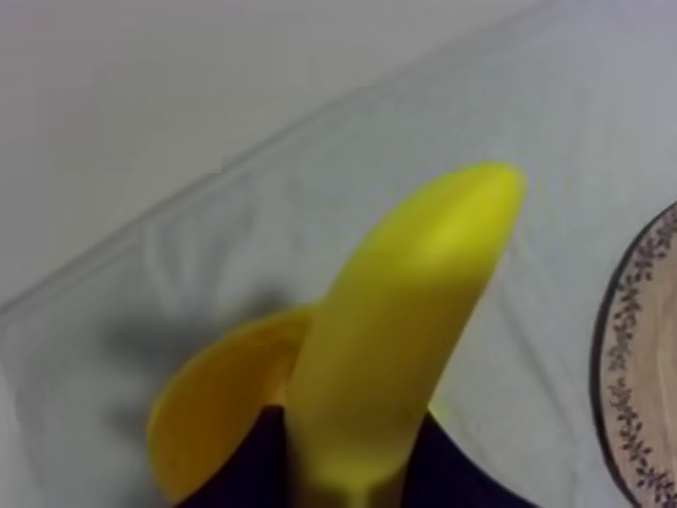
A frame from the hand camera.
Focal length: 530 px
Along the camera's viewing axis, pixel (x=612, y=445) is 36.3 cm out.
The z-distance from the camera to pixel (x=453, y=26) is 44.6 cm.
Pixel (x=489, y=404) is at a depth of 40.4 cm.
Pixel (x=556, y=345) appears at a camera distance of 40.1 cm.
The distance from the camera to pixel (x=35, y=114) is 31.8 cm.
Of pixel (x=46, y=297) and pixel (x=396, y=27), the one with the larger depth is pixel (x=46, y=297).
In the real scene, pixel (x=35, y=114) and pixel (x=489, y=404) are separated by 41.5 cm, point to point.
